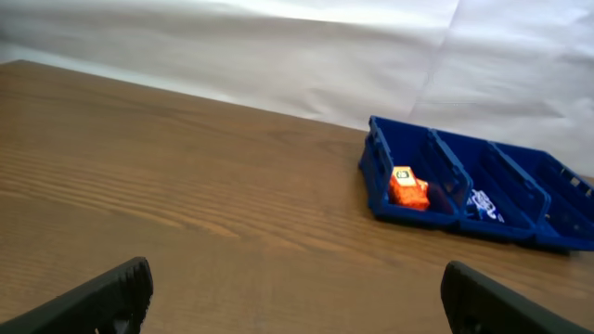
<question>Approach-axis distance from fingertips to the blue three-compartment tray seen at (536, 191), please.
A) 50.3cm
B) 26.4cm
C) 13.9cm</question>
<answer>B</answer>
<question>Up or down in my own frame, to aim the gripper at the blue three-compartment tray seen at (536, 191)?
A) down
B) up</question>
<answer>A</answer>
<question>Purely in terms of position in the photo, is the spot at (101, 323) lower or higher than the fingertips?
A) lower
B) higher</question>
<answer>A</answer>
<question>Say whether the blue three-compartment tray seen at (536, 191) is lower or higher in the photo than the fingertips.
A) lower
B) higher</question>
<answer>B</answer>
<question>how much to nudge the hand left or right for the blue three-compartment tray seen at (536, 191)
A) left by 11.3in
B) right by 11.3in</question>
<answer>B</answer>
